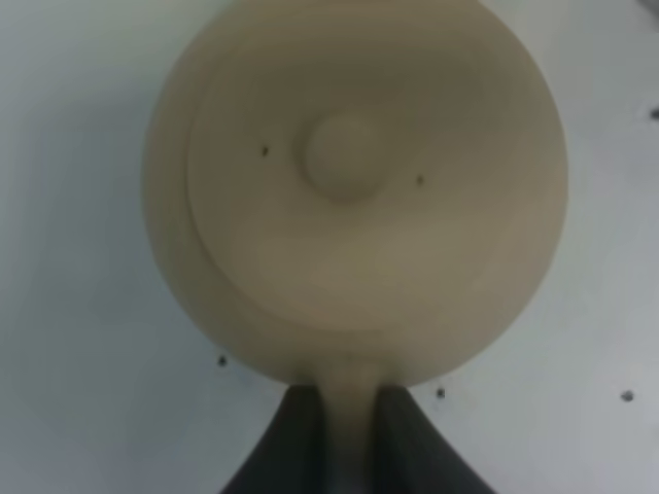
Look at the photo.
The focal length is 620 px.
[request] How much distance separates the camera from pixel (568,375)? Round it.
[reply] approx. 0.21 m
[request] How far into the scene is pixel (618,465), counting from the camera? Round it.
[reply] approx. 0.21 m
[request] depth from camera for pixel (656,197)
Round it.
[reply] approx. 0.20 m
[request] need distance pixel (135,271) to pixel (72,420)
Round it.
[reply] approx. 0.06 m
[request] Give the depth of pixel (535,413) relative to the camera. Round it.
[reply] approx. 0.21 m
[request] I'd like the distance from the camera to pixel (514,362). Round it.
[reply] approx. 0.21 m
